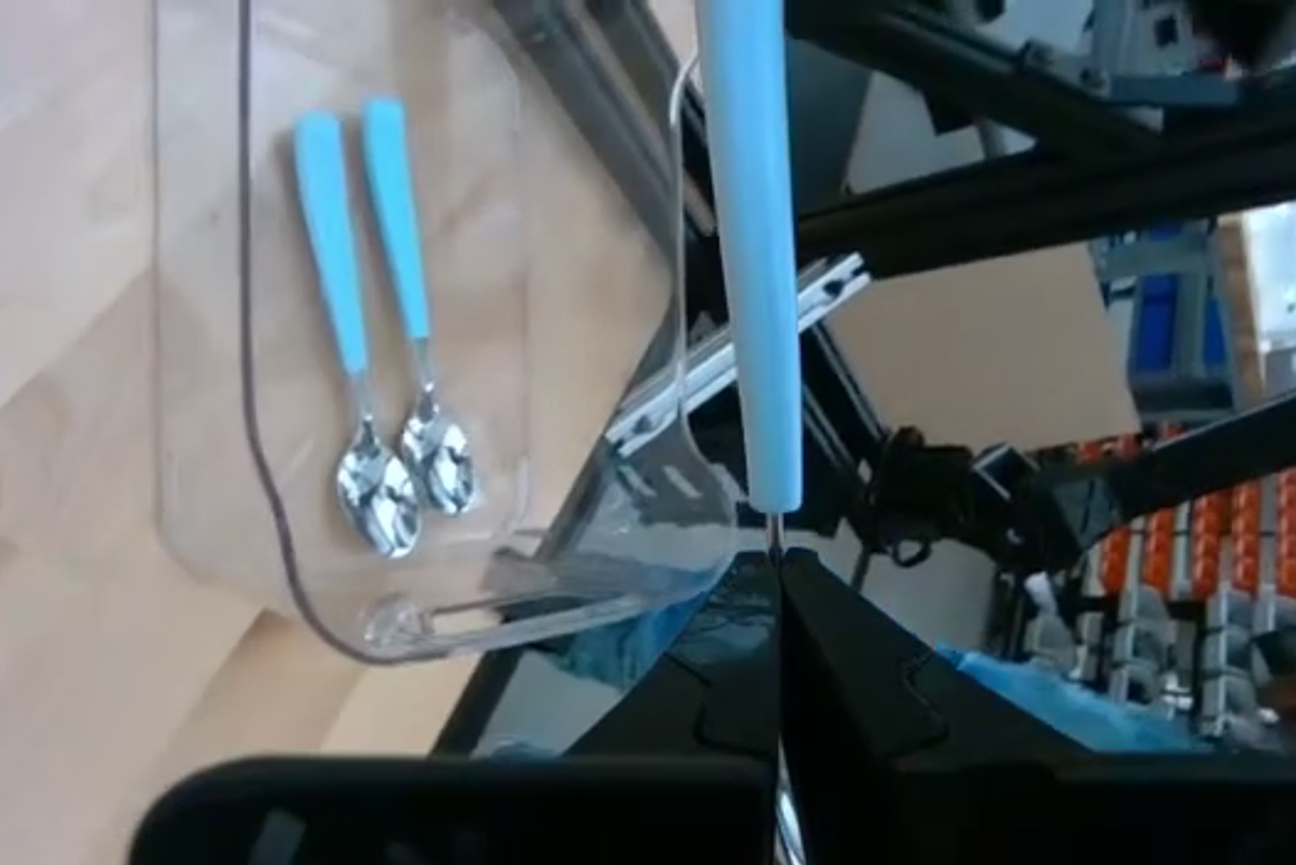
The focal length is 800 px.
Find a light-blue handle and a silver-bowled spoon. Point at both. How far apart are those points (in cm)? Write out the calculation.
Light-blue handle: at (380, 112), depth ≈ 29.8 cm
Silver-bowled spoon: at (375, 491), depth ≈ 28.8 cm
Offset in the image plane ≈ 14.2 cm
Depth offset = 29.8 - 28.8 = 1.0 cm
Distance = √(offset in the image plane² + depth offset²) = √(14.2² + 1.0²) = 14.2 cm
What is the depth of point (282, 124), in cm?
28.0
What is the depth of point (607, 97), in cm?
38.5
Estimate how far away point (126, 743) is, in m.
0.238
